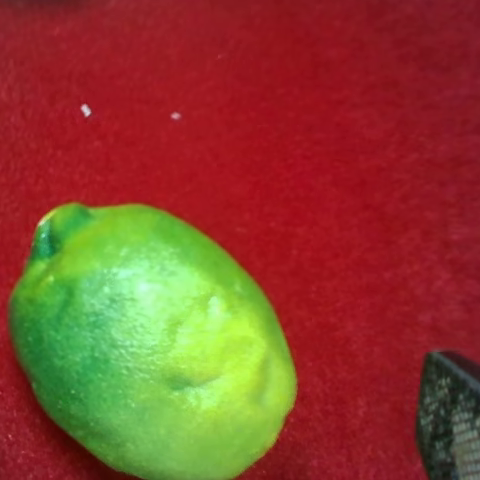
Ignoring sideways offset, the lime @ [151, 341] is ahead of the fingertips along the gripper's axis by 1.5 centimetres.
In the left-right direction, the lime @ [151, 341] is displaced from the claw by 0.9 centimetres to the left.
